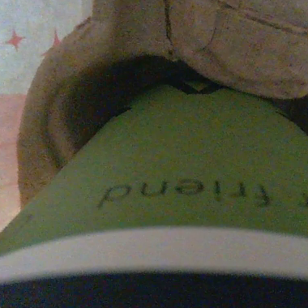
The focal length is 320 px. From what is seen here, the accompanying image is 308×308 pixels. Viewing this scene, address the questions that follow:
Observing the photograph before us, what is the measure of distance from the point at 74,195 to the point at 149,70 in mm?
58

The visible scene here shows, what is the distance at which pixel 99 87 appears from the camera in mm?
103

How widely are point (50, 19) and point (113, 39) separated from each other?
0.03 metres

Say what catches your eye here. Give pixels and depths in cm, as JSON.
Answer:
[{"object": "takeout coffee", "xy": [199, 169], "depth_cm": 5.8}, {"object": "brown cardboard holder", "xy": [247, 23], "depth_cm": 8.6}]

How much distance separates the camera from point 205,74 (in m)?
0.10

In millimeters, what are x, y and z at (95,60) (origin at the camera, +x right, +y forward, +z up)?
(-17, 94, 27)

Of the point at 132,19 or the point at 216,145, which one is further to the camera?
the point at 132,19

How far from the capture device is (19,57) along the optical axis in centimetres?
11.8

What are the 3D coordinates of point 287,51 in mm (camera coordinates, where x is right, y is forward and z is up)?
(40, 91, 31)

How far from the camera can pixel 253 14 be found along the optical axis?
84 mm

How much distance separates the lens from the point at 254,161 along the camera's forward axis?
0.198ft

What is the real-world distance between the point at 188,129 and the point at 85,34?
0.143 ft

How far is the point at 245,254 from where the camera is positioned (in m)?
0.04

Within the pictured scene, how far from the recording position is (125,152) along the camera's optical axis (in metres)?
0.07

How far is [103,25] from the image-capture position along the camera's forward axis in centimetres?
8.8

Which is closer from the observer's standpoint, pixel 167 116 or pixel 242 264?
pixel 242 264

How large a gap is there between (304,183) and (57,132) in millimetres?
79

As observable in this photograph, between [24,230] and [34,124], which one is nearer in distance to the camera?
[24,230]
